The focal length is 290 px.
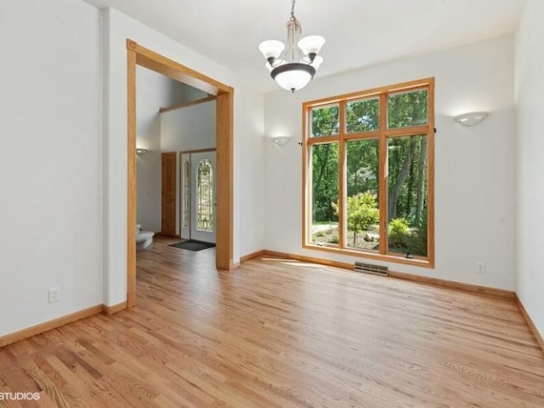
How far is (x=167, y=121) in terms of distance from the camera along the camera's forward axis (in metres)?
7.69

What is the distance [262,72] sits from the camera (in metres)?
4.42

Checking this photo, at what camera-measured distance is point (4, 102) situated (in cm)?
220

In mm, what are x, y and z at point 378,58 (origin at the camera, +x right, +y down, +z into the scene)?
(1451, -1981, 4023)

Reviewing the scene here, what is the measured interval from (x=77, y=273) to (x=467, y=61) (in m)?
4.96

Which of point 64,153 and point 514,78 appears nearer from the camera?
point 64,153

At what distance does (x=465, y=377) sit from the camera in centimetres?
198

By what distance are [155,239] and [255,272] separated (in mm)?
3731

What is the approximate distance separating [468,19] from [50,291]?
4838 millimetres

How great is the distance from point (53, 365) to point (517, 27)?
532 centimetres

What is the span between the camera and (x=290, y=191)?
5.14 meters

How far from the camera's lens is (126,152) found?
296cm

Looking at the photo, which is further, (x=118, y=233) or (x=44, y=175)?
(x=118, y=233)

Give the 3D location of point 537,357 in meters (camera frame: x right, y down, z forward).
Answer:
(1.98, 1.14, 2.24)

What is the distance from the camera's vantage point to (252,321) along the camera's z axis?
2.76 meters

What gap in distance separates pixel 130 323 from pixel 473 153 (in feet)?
14.0

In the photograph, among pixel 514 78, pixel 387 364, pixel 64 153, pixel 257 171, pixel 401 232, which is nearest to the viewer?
pixel 387 364

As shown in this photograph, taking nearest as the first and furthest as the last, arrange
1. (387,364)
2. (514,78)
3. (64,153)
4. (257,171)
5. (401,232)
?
1. (387,364)
2. (64,153)
3. (514,78)
4. (401,232)
5. (257,171)

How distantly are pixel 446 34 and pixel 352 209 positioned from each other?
2.50 meters

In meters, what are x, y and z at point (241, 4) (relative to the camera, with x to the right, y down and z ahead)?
(-0.29, -1.88, 2.74)

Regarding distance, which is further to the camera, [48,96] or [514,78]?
[514,78]

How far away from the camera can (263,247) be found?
5.45 meters

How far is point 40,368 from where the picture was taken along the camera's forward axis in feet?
6.48
